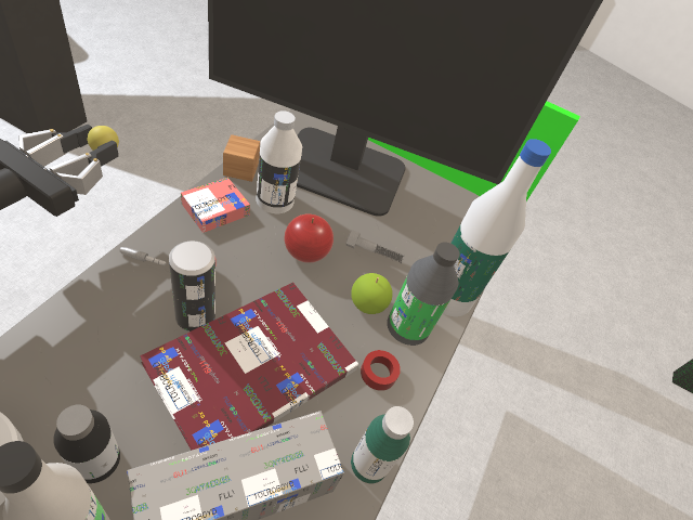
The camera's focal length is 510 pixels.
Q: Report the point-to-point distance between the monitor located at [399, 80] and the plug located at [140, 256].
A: ~47.1 centimetres.
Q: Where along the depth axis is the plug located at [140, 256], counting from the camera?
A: ~73.8 centimetres.
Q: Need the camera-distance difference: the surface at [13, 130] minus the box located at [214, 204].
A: ~99.1 centimetres.
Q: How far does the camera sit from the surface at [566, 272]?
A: ~188.5 centimetres.
